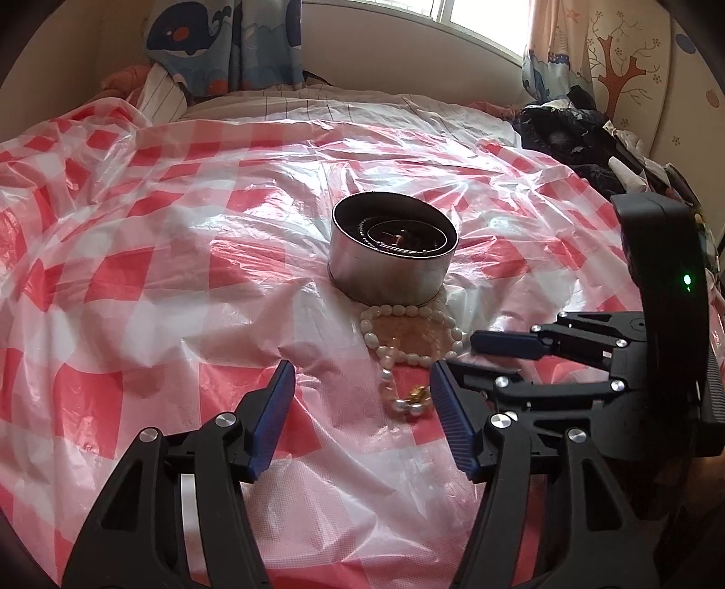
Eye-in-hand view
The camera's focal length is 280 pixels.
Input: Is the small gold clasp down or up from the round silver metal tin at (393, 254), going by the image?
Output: Down
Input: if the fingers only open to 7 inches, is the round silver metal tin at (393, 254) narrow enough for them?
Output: Yes
